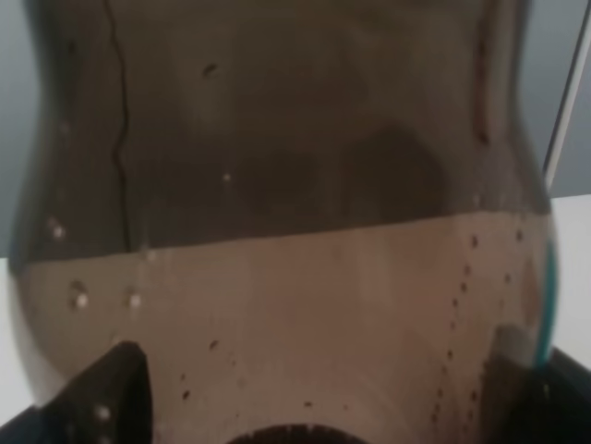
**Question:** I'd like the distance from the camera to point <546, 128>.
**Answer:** 489 mm.

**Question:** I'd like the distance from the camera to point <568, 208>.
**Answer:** 352 mm.

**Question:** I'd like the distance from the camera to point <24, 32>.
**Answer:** 355 mm.

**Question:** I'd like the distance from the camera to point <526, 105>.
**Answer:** 471 mm.

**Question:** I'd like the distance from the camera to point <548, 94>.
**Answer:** 471 mm.

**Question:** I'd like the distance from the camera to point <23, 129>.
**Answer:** 384 mm.

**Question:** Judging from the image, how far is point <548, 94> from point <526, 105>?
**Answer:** 20 mm.

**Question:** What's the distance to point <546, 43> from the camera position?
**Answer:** 443 mm.

